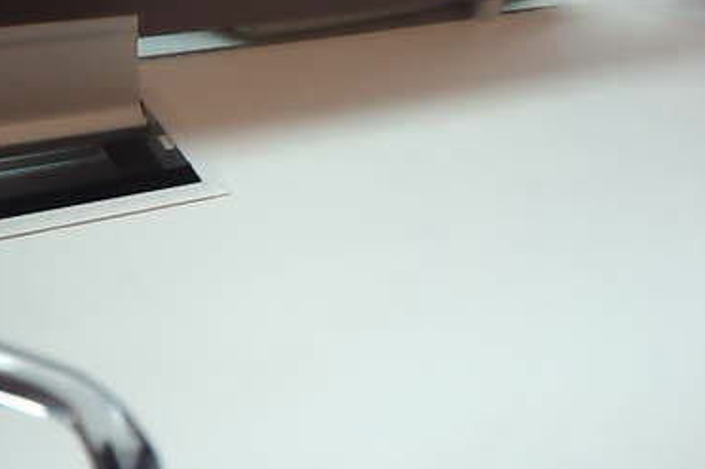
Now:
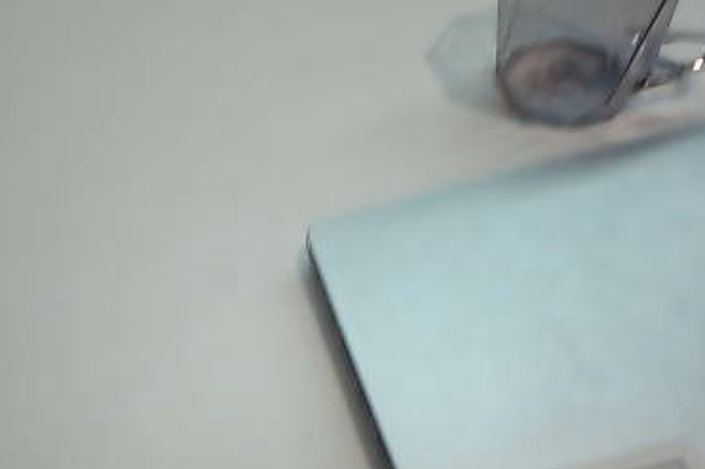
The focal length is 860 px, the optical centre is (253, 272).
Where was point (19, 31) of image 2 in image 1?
out of view
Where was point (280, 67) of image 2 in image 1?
out of view
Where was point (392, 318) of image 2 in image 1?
out of view
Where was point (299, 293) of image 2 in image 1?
out of view
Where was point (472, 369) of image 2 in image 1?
out of view
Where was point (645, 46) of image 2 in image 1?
out of view
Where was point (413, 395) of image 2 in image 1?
out of view
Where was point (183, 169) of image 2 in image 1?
out of view
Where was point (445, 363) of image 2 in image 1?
out of view
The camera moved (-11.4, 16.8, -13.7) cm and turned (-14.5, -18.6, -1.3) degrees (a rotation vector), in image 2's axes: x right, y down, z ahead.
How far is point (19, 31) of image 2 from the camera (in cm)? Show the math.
Match in image 1: out of view, so can't triangulate
Estimated depth ≈ 49.4 cm
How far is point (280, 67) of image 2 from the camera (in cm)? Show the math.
Match in image 1: out of view, so can't triangulate
Estimated depth ≈ 45.4 cm
